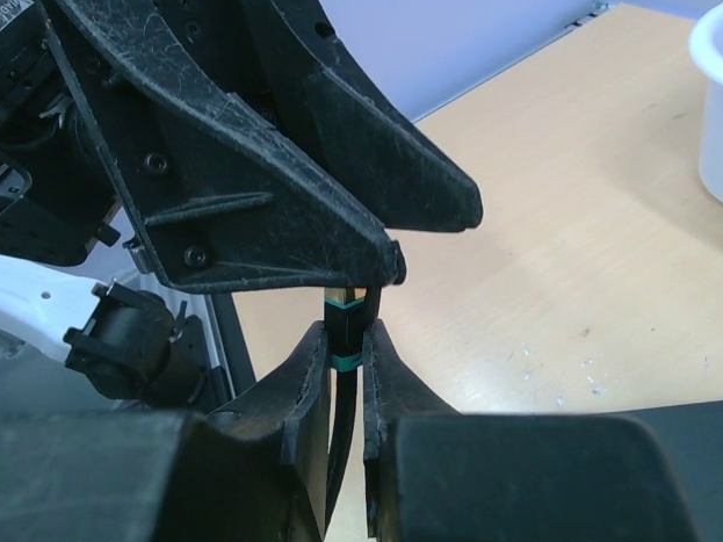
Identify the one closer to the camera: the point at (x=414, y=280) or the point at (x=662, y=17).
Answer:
point at (x=414, y=280)
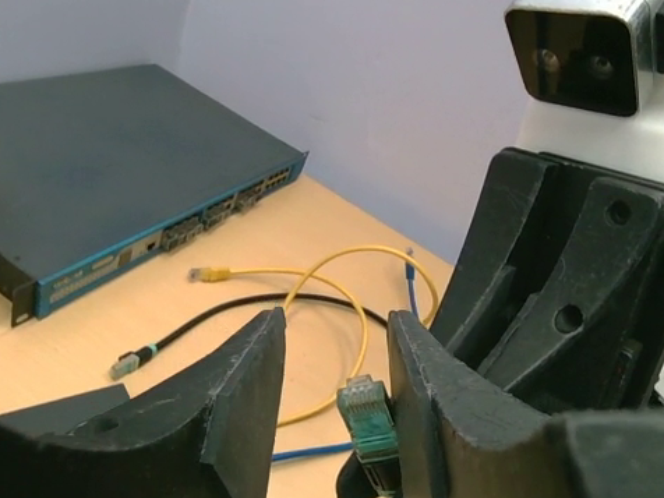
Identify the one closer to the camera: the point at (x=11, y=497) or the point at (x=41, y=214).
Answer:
point at (x=11, y=497)
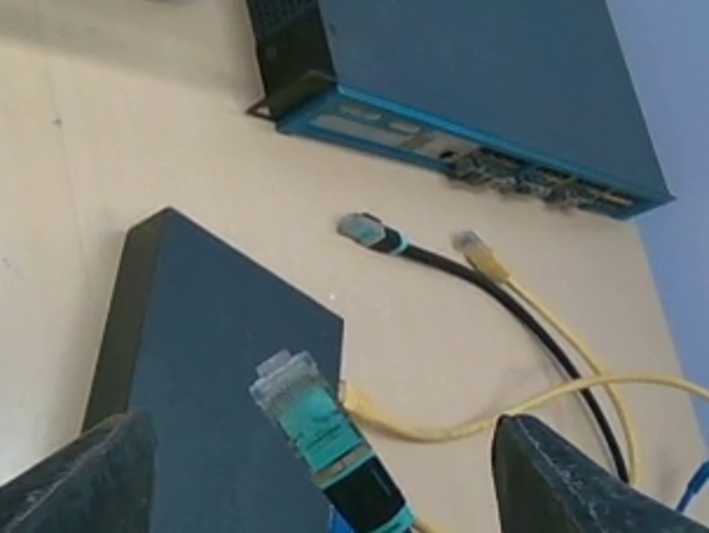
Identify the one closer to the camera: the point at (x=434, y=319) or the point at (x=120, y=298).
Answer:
point at (x=120, y=298)
